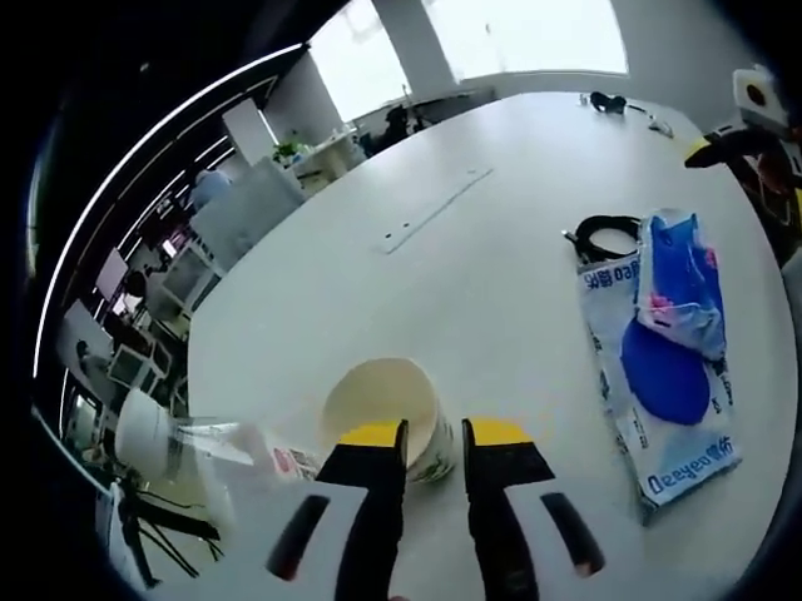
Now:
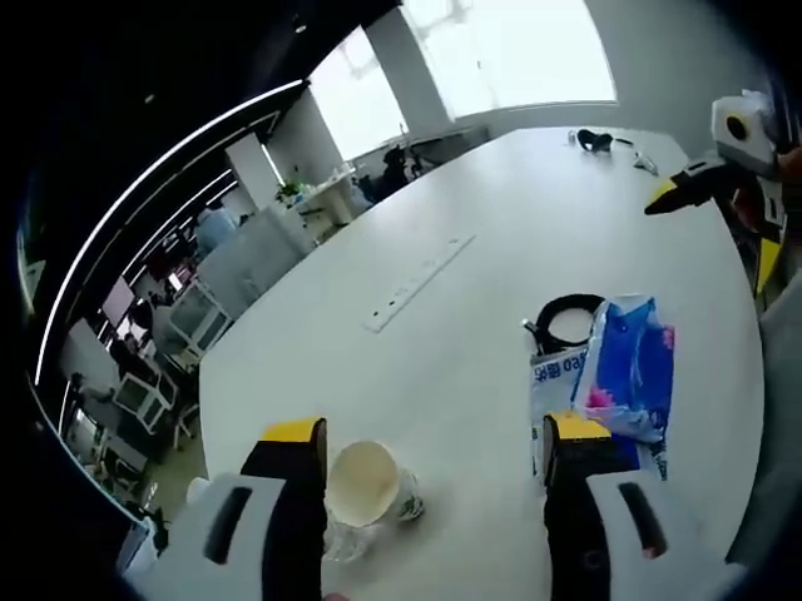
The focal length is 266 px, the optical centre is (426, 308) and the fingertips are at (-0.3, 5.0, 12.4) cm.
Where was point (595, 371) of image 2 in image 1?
[652, 278]
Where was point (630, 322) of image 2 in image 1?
[675, 236]
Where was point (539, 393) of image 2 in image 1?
[592, 301]
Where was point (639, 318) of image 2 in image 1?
[685, 232]
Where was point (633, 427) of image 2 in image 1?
[697, 337]
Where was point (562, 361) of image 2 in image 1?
[612, 269]
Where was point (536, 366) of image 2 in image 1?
[586, 273]
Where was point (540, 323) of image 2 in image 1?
[580, 235]
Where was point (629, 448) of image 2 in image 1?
[695, 365]
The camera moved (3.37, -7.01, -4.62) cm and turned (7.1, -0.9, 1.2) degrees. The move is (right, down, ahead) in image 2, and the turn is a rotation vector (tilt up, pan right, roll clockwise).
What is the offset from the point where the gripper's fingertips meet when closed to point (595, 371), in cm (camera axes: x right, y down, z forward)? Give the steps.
Match in image 1: (652, 278)
Lens distortion: too large to triangulate
Depth by eye ≈ 21.2 cm
Right of the camera ≈ 16.2 cm
Down from the camera ≈ 6.0 cm
From the fingertips = (right, down, depth) − fingertips = (16.2, 6.0, 21.2) − (-0.3, 5.0, 12.4) = (16.5, 1.0, 8.8) cm
Between the fingers? no
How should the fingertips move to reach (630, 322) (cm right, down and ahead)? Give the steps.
Match in image 1: (675, 236)
Lens distortion: too large to triangulate
Depth by eye ≈ 21.7 cm
Right of the camera ≈ 21.3 cm
Down from the camera ≈ 1.5 cm
From the fingertips = (right, down, depth) − fingertips = (21.3, 1.5, 21.7) − (-0.3, 5.0, 12.4) = (21.6, -3.5, 9.3) cm
Between the fingers? no
